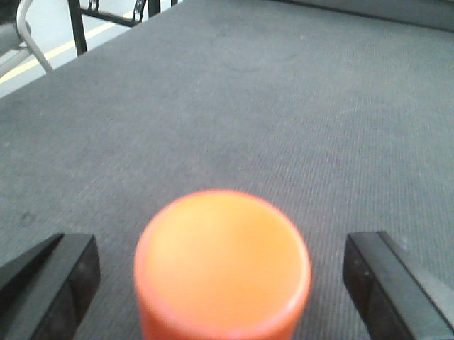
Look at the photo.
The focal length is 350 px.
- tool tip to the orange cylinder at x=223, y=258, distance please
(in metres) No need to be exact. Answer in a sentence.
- From the end effector fingertips to the orange cylinder at x=223, y=258 it is 0.03 meters.
